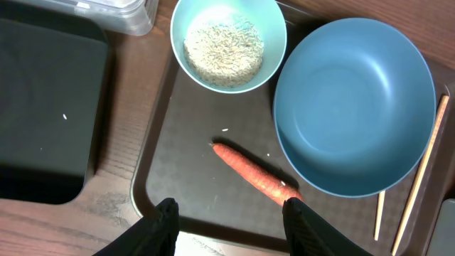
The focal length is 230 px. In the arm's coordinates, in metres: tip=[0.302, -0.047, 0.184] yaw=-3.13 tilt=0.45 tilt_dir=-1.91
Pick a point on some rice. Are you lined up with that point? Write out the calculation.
Rice: pixel (223, 43)
Where the gripper would land: (202, 150)
Gap right in the picture ~ 0.022 m
Gap up in the picture ~ 0.126 m
Picture right, in the arm's axes = (cos(yaw), sin(yaw)) = (cos(-3.13), sin(-3.13)) = (-1.000, -0.012)
Picture up, in the arm's axes = (-sin(yaw), cos(yaw)) = (0.012, -1.000)
Move = gap right * picture right + gap up * picture up = 0.022 * (-1.000, -0.012) + 0.126 * (0.012, -1.000) = (-0.020, -0.126) m
Target = tip + move = (0.302, -0.047) + (-0.020, -0.126) = (0.282, -0.173) m
Distance to move = sqrt((-0.020)**2 + (-0.126)**2) = 0.128 m
Lined up (within 0.02 m)? 0.128 >= 0.02, so no
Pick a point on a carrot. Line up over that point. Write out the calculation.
Carrot: pixel (266, 182)
Where the gripper would land: (202, 150)
Gap right in the picture ~ 0.073 m
Gap up in the picture ~ -0.035 m
Picture right, in the arm's axes = (cos(yaw), sin(yaw)) = (cos(-3.13), sin(-3.13)) = (-1.000, -0.012)
Picture up, in the arm's axes = (-sin(yaw), cos(yaw)) = (0.012, -1.000)
Move = gap right * picture right + gap up * picture up = 0.073 * (-1.000, -0.012) + (-0.035) * (0.012, -1.000) = (-0.073, 0.034) m
Target = tip + move = (0.302, -0.047) + (-0.073, 0.034) = (0.229, -0.013) m
Distance to move = sqrt((-0.073)**2 + 0.034**2) = 0.081 m
Lined up before the move (within 0.02 m)? 0.081 >= 0.02, so no
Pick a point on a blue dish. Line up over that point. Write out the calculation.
Blue dish: pixel (354, 104)
Where the gripper would land: (202, 150)
Gap right in the picture ~ 0.199 m
Gap up in the picture ~ 0.061 m
Picture right, in the arm's axes = (cos(yaw), sin(yaw)) = (cos(-3.13), sin(-3.13)) = (-1.000, -0.012)
Picture up, in the arm's axes = (-sin(yaw), cos(yaw)) = (0.012, -1.000)
Move = gap right * picture right + gap up * picture up = 0.199 * (-1.000, -0.012) + 0.061 * (0.012, -1.000) = (-0.198, -0.063) m
Target = tip + move = (0.302, -0.047) + (-0.198, -0.063) = (0.104, -0.110) m
Distance to move = sqrt((-0.198)**2 + (-0.063)**2) = 0.208 m
Lined up before the move (within 0.02 m)? 0.208 >= 0.02, so no
